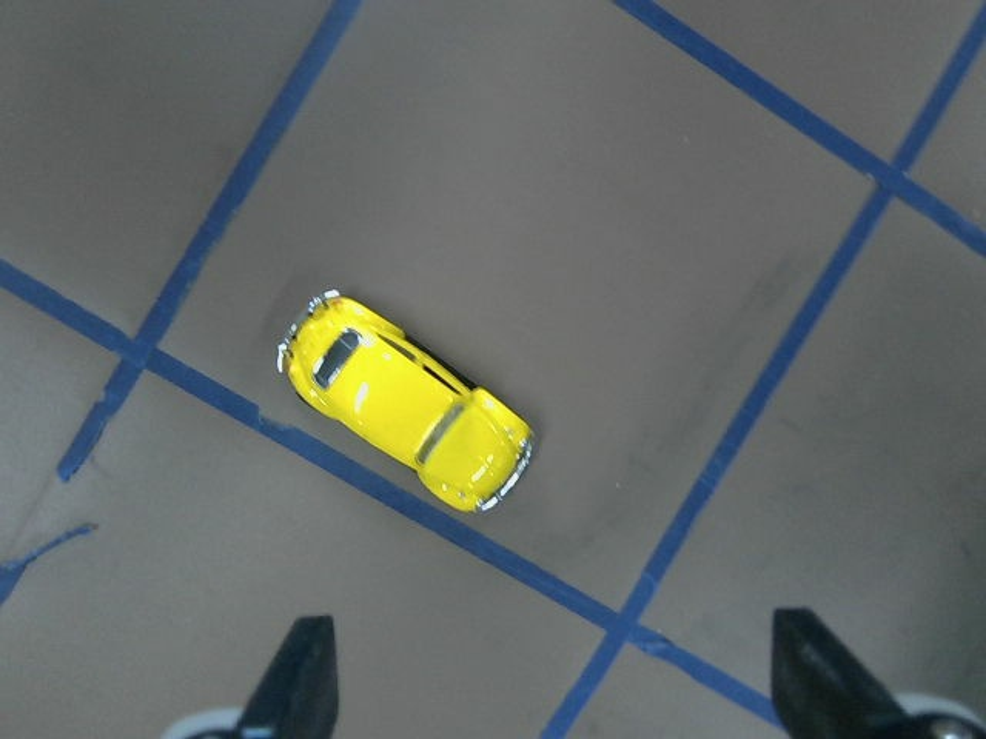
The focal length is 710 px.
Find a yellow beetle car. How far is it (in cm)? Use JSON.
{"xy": [347, 361], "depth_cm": 28.3}
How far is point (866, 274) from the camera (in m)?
0.329
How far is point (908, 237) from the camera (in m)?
0.329
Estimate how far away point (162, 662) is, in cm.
31.6
